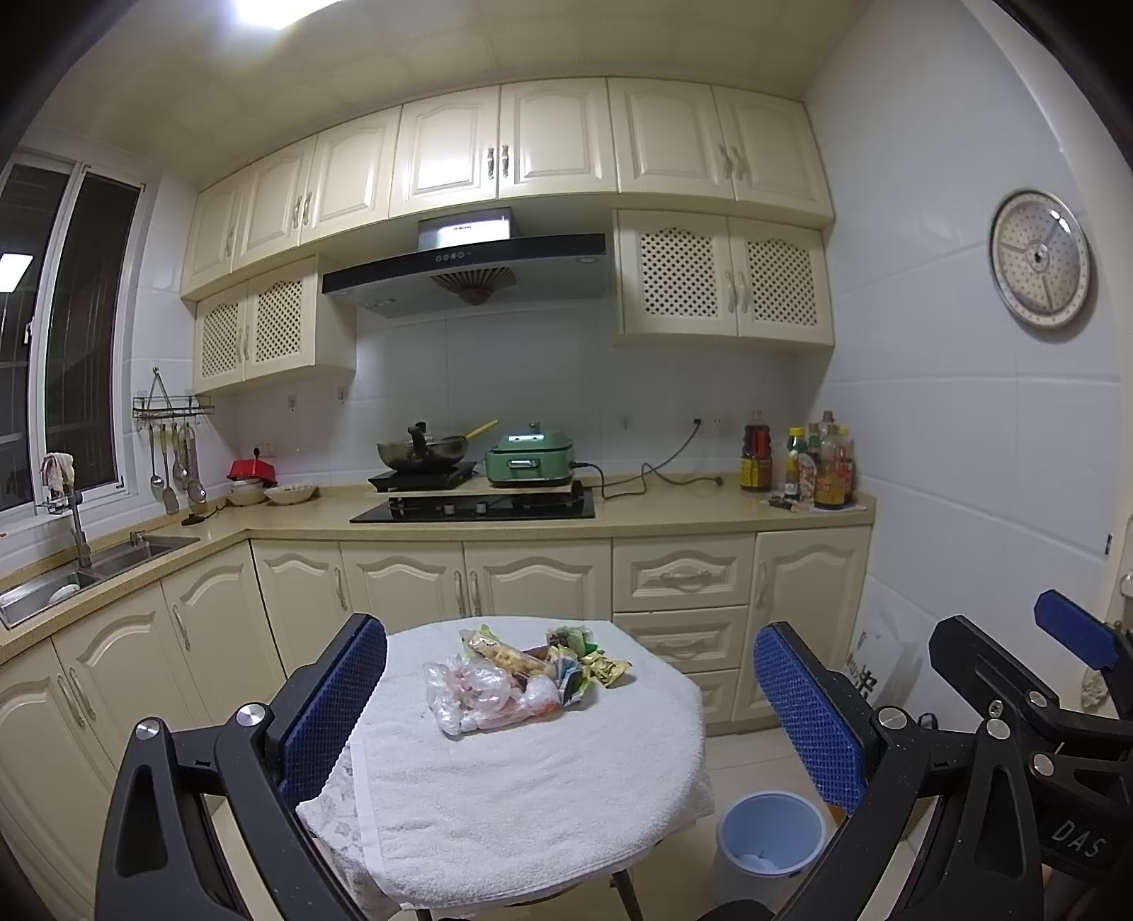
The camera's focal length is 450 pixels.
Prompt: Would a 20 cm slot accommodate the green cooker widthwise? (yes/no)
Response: Yes

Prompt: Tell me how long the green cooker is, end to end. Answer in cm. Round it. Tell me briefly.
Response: around 26 cm

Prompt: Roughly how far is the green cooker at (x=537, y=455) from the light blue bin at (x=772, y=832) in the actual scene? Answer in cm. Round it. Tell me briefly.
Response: approx 122 cm

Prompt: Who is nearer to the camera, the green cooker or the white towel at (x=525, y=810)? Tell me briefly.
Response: The white towel is the nearer one.

